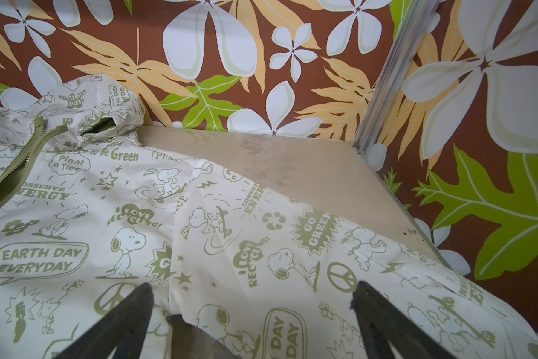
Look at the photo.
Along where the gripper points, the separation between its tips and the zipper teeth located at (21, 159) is 19.8cm.
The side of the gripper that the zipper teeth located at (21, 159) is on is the left.
